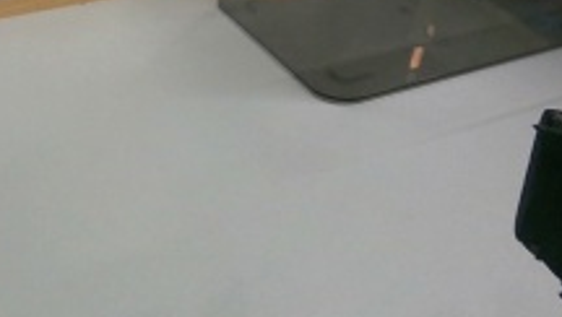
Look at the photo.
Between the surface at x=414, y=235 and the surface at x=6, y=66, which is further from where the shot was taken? The surface at x=6, y=66.
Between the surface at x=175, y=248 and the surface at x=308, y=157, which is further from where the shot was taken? The surface at x=308, y=157.
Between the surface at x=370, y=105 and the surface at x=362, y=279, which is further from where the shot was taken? The surface at x=370, y=105.
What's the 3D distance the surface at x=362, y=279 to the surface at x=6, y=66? 0.251 m.
